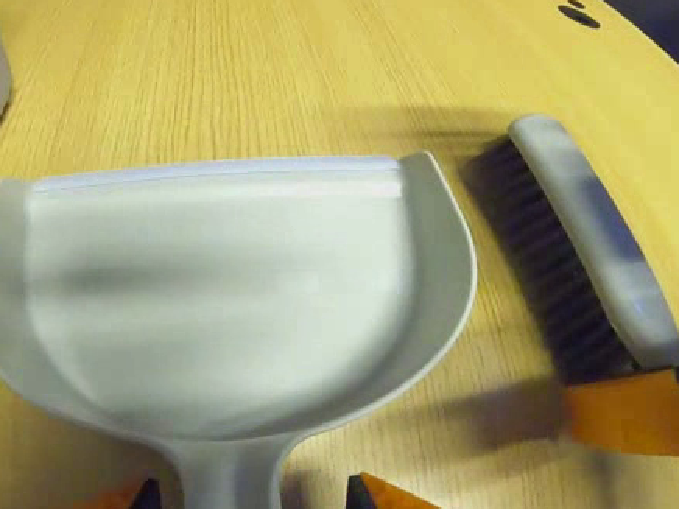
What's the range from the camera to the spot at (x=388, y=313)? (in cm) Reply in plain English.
Along the camera's viewing axis, the spot at (x=388, y=313) is 19.6 cm out.
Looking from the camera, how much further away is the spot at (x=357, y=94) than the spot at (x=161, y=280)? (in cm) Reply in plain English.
The depth offset of the spot at (x=357, y=94) relative to the spot at (x=161, y=280) is 10.5 cm.
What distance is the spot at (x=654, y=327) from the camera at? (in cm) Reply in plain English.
The camera depth at the spot at (x=654, y=327) is 16.4 cm.
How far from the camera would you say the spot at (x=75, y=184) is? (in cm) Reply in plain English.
In camera coordinates, the spot at (x=75, y=184) has a depth of 19.8 cm.
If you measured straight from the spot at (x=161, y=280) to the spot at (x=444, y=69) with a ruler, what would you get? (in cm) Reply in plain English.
The straight-line distance between the spot at (x=161, y=280) and the spot at (x=444, y=69) is 26.2 cm.
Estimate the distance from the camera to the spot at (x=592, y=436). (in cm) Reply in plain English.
Seen from the camera, the spot at (x=592, y=436) lies at a depth of 17.2 cm.
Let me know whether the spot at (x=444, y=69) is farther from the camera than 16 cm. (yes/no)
yes
